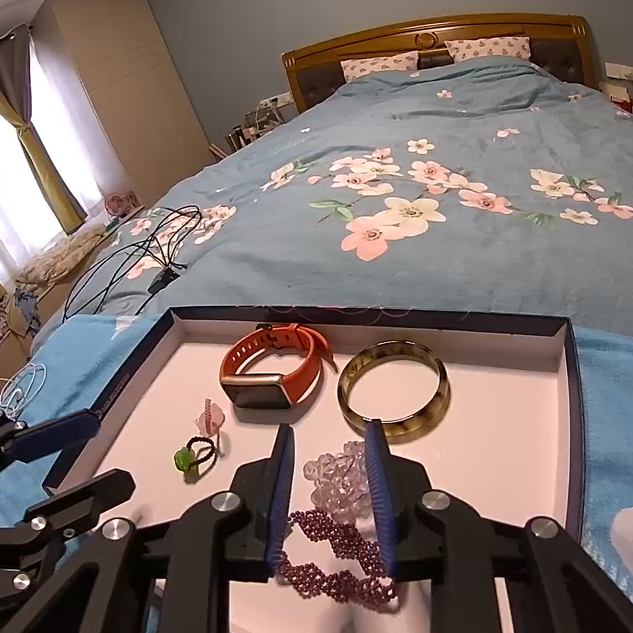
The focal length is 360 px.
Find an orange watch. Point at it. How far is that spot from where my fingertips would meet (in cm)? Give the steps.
Where the fingertips would meet: pixel (329, 445), depth ≈ 12.9 cm
Orange watch: pixel (251, 390), depth ≈ 20.9 cm
Forward = object depth - fingertip depth = 20.9 - 12.9 = 8.0 cm
Right of the fingertips ≈ -4.5 cm
Down from the fingertips ≈ -1.0 cm
Straight-line distance = √(forward² + right² + down²) = √(8.0² + (-4.5)² + (-1.0)²) = 9.2 cm
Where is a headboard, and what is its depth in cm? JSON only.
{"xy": [319, 82], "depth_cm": 176.0}
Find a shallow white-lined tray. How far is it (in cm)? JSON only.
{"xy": [499, 449], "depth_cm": 15.7}
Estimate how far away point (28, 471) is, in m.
0.243
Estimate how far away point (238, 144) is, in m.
2.128
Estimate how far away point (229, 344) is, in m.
0.279
